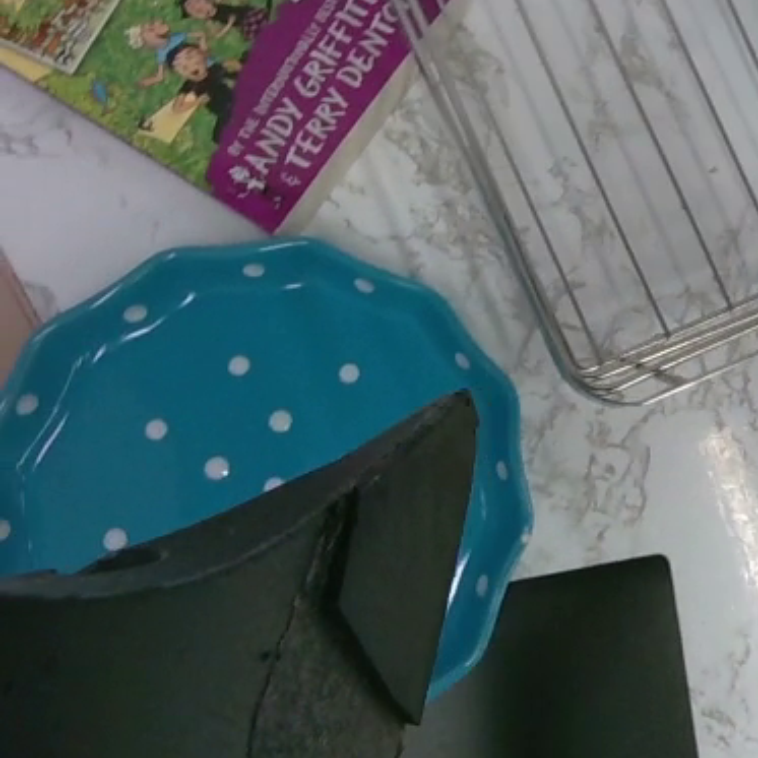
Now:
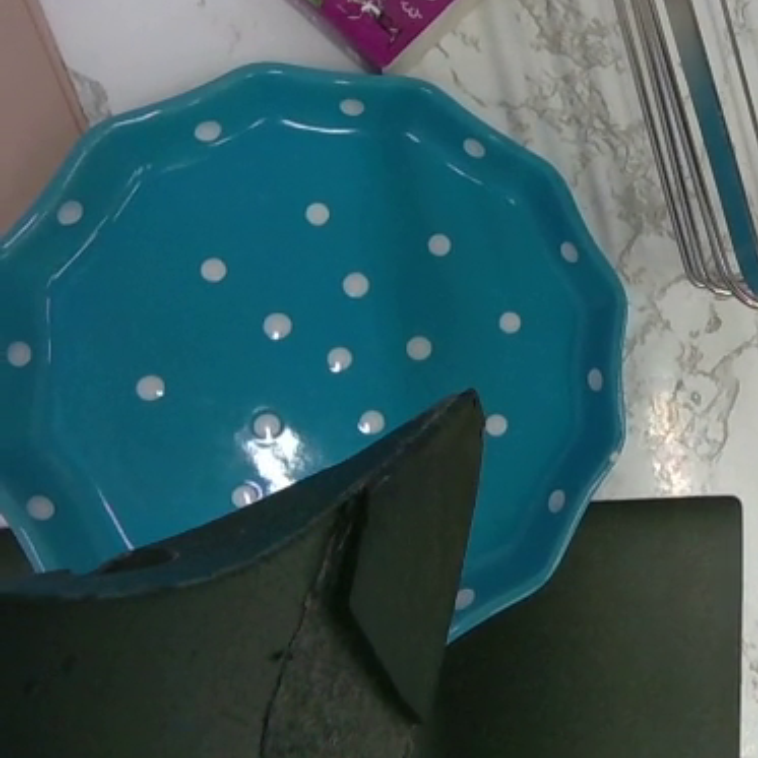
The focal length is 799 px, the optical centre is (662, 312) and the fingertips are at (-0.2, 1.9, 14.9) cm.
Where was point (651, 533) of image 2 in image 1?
[582, 599]
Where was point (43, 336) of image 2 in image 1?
[18, 510]
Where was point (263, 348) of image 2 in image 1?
[207, 488]
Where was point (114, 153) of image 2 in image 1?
[58, 348]
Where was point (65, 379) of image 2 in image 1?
[42, 543]
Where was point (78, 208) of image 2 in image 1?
[33, 399]
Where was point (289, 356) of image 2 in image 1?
[231, 491]
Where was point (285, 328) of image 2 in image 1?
[224, 468]
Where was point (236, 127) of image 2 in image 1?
[159, 305]
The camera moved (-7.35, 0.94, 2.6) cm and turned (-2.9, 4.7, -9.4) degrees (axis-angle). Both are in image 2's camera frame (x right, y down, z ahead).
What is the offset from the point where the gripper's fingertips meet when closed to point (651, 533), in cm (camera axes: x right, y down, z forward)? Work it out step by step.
Same point in image 1: (582, 599)
Lens distortion: small
Without the rotation = (582, 599) rotated by (2.9, -4.7, 9.4) degrees = (475, 536)
Shift in x = 475 − 651 = -176 px
Pixels from centre = 475 − 662 = -187 px
Depth = (focal length × move right − pixels from centre × move ahead) ÷ shift = (799 × (-7.35) − (-187) × 2.6) ÷ (-176) = (-5872.65 − (-486.2)) ÷ (-176) = -5386.45 ÷ (-176) = 30.6 cm
Right of the camera = (x − centre x) × depth ÷ focal length = (651 − 662) × 30.6 ÷ 799 = -0.4 cm
Down from the camera = (y − centre y) × depth ÷ focal length = (533 − 312) × 30.6 ÷ 799 = 8.5 cm
From the fingertips = (right, down, depth) − fingertips = (-0.4, 8.5, 30.6) − (-0.2, 1.9, 14.9) = (-0.2, 6.6, 15.7) cm
Between the fingers? no
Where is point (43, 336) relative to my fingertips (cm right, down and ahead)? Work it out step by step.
Same point in image 1: (18, 510)
Lens distortion: small
Without the rotation = (18, 510) rotated by (2.9, -4.7, 9.4) degrees = (-115, 361)
Shift in x = -115 − 43 = -158 px
Pixels from centre = -115 − 662 = -777 px
Depth = (focal length × move right − pixels from centre × move ahead) ÷ shift = (799 × (-7.35) − (-777) × 2.6) ÷ (-158) = (-5872.65 − (-2020.2)) ÷ (-158) = -3852.45 ÷ (-158) = 24.4 cm
Right of the camera ≈ -19.2 cm
Down from the camera ≈ 0.7 cm
From the fingertips = (right, down, depth) − fingertips = (-19.2, 0.7, 24.4) − (-0.2, 1.9, 14.9) = (-19.0, -1.2, 9.5) cm
Between the fingers? no
